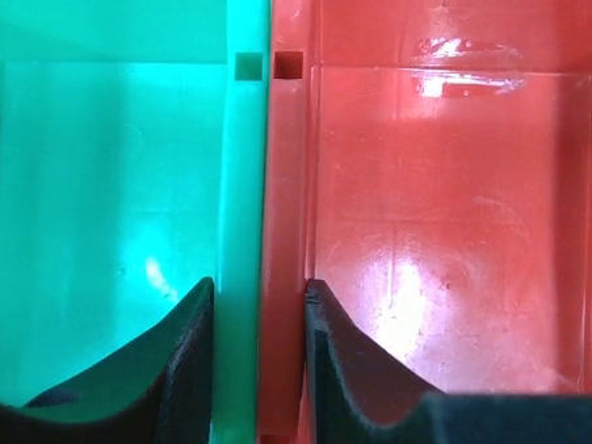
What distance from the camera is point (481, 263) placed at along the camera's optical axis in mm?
204

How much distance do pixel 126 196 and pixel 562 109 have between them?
163mm

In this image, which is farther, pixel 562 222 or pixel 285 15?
pixel 562 222

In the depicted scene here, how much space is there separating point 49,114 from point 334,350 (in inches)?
6.54

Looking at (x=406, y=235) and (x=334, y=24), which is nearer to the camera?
(x=334, y=24)

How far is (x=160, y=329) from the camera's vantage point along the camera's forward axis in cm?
10.7

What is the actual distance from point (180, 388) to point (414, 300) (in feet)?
0.432

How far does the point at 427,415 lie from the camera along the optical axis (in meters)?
0.036

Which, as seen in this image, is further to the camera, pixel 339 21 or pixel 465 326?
pixel 465 326

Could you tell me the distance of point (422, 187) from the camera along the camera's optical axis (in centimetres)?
20.6

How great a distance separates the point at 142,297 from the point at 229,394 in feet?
0.301

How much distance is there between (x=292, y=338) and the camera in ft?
0.425

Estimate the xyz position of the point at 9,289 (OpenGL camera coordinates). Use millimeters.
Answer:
(-109, -26, -211)

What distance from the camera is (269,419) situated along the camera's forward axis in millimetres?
129

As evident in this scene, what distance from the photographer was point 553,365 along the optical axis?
0.661ft

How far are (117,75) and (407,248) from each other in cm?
12.7

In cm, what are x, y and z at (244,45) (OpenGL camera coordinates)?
(-1.2, 4.1, -13.2)

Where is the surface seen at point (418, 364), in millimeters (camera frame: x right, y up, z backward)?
(44, -51, -204)

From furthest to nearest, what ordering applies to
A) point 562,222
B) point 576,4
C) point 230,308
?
1. point 562,222
2. point 576,4
3. point 230,308

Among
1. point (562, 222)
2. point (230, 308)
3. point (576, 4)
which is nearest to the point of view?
point (230, 308)

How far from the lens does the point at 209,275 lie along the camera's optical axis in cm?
20.9

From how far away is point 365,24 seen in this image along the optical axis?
0.169 m

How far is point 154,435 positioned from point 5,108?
184mm
